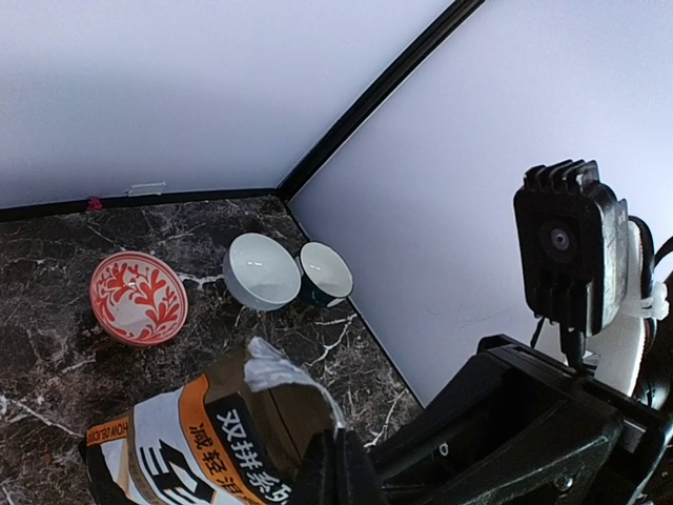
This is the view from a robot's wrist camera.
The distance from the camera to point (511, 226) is 57.8 cm.
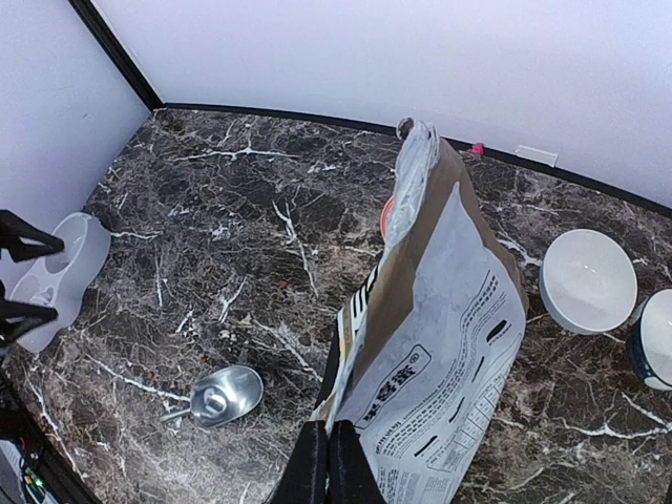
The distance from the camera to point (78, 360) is 48.6 cm.
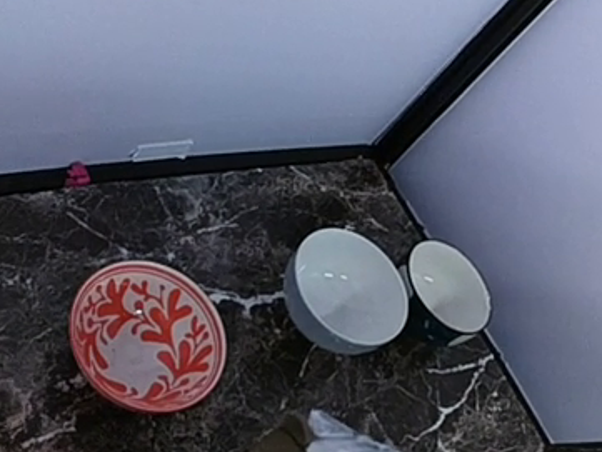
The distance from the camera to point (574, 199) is 62.2 cm.
